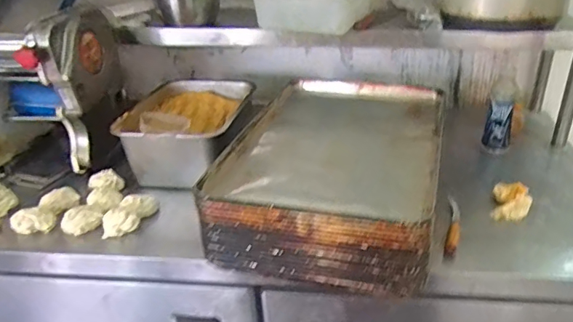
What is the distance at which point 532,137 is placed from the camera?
1.412 meters

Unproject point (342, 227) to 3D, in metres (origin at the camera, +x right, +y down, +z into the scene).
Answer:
(0.087, 0.103, 0.748)

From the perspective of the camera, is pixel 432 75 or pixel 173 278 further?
pixel 432 75

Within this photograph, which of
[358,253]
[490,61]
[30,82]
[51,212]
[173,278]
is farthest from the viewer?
[490,61]

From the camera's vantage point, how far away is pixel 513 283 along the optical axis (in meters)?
0.837

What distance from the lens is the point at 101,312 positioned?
1049 millimetres

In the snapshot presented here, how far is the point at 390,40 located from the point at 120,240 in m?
0.784

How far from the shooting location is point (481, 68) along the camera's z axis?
1.469 meters

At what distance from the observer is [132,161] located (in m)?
1.122

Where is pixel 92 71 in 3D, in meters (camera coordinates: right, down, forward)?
(-0.450, -0.207, 1.199)

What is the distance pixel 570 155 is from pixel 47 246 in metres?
1.263

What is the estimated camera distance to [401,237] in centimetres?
72.2

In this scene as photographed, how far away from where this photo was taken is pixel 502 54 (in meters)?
1.425

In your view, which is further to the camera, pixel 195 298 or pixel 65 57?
pixel 65 57

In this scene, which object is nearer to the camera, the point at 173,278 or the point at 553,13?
the point at 173,278

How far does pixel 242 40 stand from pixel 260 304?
2.920 ft

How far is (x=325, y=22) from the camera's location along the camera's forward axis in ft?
3.714

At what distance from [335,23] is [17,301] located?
92.5 centimetres

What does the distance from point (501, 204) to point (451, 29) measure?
1.448 feet

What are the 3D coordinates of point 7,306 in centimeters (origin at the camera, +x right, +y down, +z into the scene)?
(-59.5, 31.4, 108.7)

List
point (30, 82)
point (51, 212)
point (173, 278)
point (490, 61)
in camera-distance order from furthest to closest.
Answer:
point (490, 61)
point (30, 82)
point (51, 212)
point (173, 278)

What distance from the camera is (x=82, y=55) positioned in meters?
1.156

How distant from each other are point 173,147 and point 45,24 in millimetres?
354
